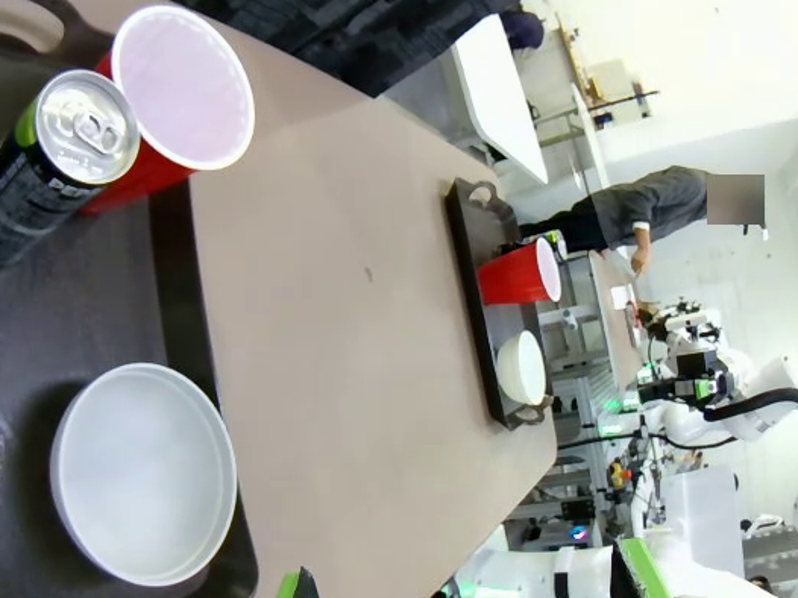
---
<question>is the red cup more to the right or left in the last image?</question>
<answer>right</answer>
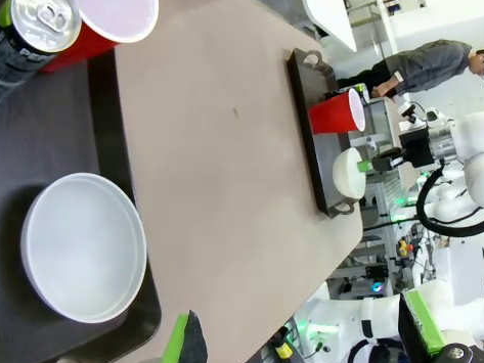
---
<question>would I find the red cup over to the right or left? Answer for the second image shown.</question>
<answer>right</answer>
